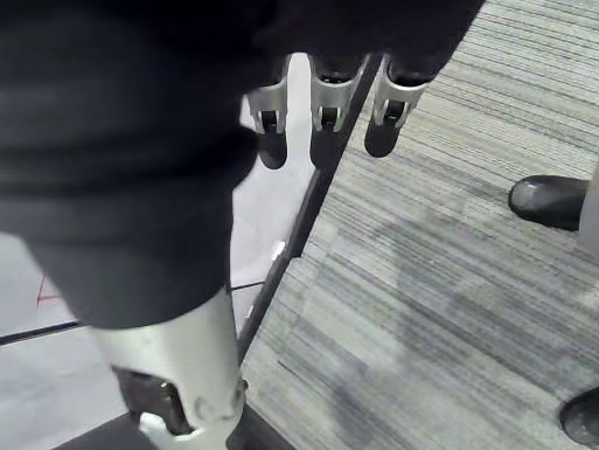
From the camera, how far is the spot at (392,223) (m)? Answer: 0.618m
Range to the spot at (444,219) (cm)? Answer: 57.9cm
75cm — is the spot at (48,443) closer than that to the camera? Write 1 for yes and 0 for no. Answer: 1
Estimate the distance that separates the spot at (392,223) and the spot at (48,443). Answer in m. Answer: 0.592m
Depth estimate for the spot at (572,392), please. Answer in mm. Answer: 492mm
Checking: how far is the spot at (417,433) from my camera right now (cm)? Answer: 58.5cm
